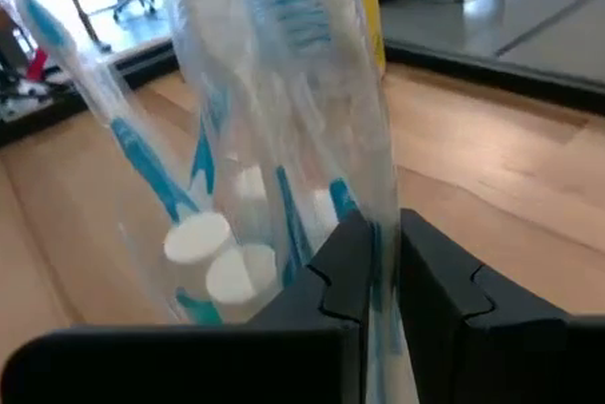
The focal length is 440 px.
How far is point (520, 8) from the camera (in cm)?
289.1
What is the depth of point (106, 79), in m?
0.19
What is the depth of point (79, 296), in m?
0.25
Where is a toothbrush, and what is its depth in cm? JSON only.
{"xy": [99, 88], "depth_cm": 18.6}
